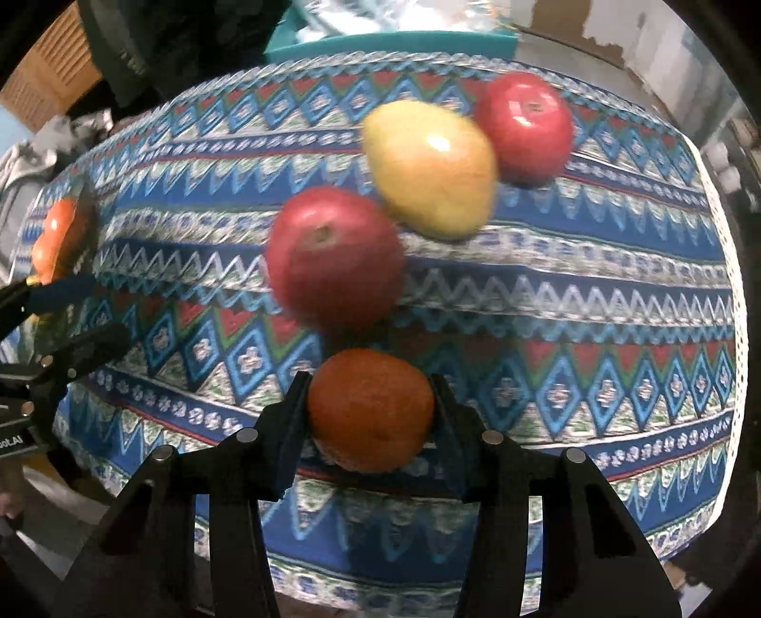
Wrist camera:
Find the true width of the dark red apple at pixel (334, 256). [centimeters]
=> ~5.9 centimeters
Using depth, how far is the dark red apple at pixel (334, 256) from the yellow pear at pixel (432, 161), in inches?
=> ~2.4 inches
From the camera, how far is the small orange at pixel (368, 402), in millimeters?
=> ~90 millimeters
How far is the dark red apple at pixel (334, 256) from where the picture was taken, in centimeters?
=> ~11.0 centimeters
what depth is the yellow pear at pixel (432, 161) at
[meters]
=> ~0.115 meters
